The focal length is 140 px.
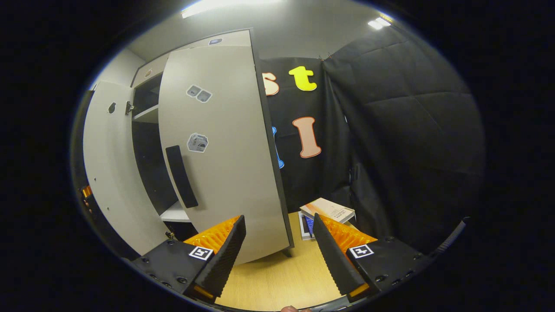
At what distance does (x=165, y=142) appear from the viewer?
23.4 centimetres

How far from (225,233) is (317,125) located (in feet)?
3.082

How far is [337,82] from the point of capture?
808 millimetres

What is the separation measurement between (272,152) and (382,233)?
960 millimetres

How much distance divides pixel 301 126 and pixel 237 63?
659mm

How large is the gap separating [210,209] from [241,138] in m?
0.213

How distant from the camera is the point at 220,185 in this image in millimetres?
298

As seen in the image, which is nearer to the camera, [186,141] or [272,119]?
[186,141]

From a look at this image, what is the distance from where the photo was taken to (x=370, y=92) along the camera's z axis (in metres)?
0.577

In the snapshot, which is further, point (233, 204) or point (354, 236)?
point (233, 204)

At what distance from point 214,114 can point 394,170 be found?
84.8 centimetres

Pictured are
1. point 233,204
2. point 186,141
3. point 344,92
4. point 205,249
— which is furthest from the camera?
point 344,92

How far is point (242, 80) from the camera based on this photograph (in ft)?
0.943

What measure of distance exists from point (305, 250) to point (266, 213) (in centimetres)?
36.5

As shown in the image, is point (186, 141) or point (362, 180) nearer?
point (186, 141)

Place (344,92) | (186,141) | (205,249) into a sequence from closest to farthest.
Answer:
(205,249)
(186,141)
(344,92)

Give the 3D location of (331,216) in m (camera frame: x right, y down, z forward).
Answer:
(0.258, 0.306, 0.569)

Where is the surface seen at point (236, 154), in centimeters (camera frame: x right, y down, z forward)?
(-9.2, -1.3, 30.7)

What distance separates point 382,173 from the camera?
25.48 inches

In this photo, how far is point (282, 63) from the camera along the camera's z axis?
86.4 centimetres

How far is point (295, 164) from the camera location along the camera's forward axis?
2.856 ft

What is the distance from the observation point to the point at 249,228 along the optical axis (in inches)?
13.24

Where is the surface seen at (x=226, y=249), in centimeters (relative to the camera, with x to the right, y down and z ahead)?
(-3.7, 7.5, 7.6)
